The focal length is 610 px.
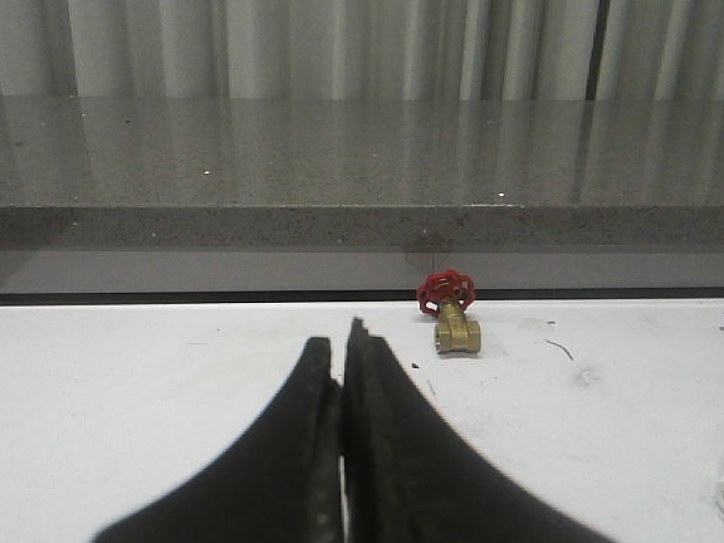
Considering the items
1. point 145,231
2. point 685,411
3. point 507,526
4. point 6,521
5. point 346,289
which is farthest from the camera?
point 346,289

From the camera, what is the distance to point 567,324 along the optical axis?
0.55 m

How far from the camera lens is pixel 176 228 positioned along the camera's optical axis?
0.55 m

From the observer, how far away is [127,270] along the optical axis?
0.57 m

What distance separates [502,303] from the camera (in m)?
0.58

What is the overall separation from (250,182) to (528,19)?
24.98 inches

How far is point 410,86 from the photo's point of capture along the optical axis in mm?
1036

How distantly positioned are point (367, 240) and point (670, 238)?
10.93 inches

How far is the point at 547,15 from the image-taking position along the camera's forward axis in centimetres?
100.9

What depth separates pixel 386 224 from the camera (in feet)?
1.82

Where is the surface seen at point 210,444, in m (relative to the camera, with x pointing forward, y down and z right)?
(0.397, 0.109, -0.096)

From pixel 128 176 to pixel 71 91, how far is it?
535mm

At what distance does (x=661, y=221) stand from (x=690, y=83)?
2.071ft

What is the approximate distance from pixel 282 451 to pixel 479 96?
106.6 centimetres

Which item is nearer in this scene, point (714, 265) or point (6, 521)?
point (6, 521)

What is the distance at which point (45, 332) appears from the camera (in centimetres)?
51.8

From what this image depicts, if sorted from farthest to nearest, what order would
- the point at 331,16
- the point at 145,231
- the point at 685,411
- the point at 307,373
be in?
the point at 331,16 → the point at 145,231 → the point at 685,411 → the point at 307,373

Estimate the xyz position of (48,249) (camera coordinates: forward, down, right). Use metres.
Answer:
(0.551, -0.020, -0.281)

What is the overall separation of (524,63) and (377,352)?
1022 millimetres

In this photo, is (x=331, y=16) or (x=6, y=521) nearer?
(x=6, y=521)

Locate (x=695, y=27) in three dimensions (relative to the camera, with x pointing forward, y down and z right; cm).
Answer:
(101.3, -40.2, 54.8)

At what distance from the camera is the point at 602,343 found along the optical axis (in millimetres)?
520

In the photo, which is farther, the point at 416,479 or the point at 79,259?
the point at 79,259
